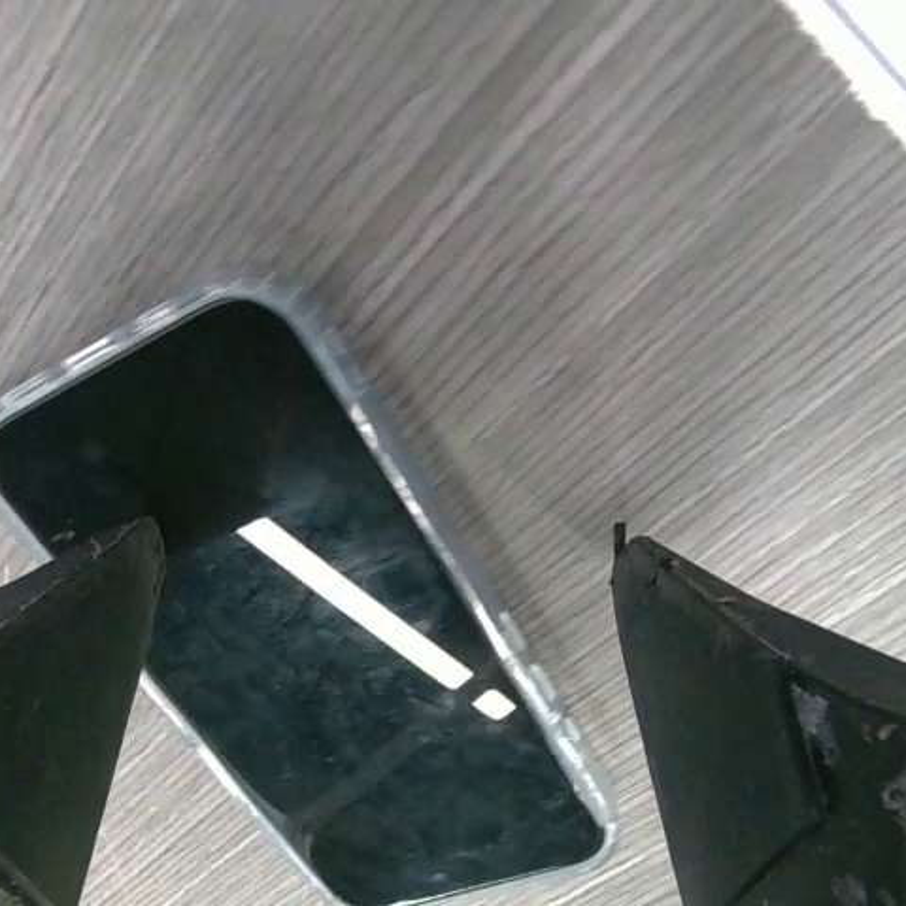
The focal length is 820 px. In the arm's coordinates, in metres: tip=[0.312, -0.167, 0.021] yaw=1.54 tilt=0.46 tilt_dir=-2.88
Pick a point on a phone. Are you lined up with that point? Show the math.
Phone: pixel (350, 684)
Spot straight below the gripper: (383, 536)
Offset right in the picture: about -0.007 m
Offset up in the picture: about -0.037 m
Picture right, in the arm's axes = (cos(yaw), sin(yaw)) = (cos(1.54), sin(1.54)) = (0.031, 1.000)
Picture up, in the arm's axes = (-sin(yaw), cos(yaw)) = (-1.000, 0.031)
Move = offset right * picture right + offset up * picture up = -0.007 * (0.031, 1.000) + (-0.037) * (-1.000, 0.031) = (0.037, -0.008) m
Goal = tip + move = (0.312, -0.167) + (0.037, -0.008) = (0.349, -0.175) m
Length of the move = sqrt(0.037^2 + (-0.008)^2) = 0.038 m
Lined up (within 0.02 m)? 0.038 >= 0.02, so no
